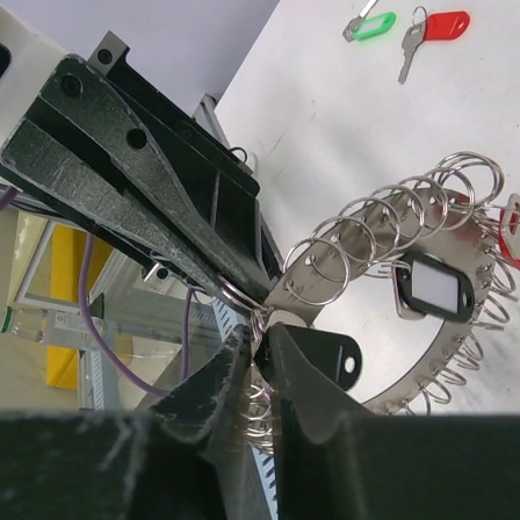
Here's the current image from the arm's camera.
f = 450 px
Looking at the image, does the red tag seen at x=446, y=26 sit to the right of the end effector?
Yes.
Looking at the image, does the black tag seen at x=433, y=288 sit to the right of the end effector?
Yes.
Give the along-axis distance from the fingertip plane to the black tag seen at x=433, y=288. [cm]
2.0
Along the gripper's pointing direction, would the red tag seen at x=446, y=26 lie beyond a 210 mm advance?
Yes.
